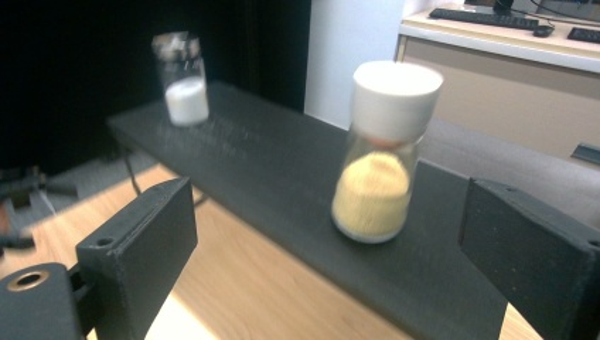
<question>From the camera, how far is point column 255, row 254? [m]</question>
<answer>0.554 m.</answer>
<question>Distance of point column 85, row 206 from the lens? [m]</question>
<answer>0.656 m.</answer>
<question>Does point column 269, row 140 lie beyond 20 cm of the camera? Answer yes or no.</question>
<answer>Yes.</answer>
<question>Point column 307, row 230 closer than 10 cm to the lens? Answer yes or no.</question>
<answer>No.</answer>
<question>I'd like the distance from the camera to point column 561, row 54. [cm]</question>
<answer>119.2 cm.</answer>
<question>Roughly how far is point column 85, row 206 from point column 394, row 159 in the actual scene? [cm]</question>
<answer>67.9 cm.</answer>
